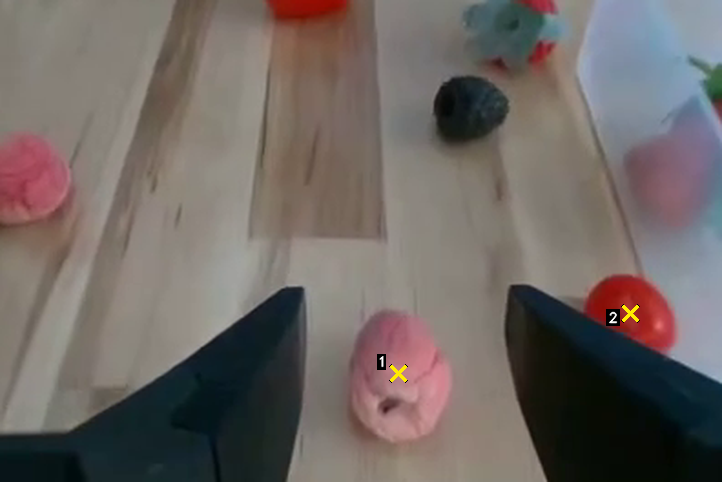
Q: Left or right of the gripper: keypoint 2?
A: right
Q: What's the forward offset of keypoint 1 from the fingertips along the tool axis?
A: approximately 1.8 centimeters
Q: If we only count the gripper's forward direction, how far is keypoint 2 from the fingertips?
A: approximately 4.2 centimeters
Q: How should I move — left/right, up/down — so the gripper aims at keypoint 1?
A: 0.1 centimeters left / 2.7 centimeters down
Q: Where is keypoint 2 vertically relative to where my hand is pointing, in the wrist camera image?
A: 2.5 centimeters down
